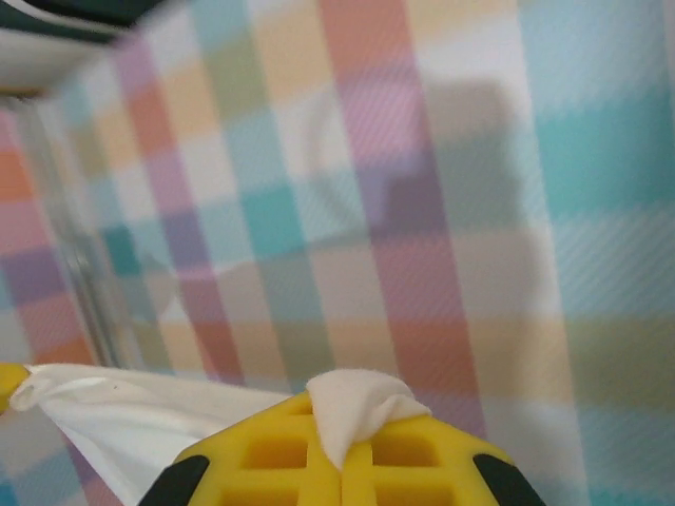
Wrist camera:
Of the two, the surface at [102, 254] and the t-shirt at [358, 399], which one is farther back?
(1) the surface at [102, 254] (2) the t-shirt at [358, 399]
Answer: (1) the surface at [102, 254]
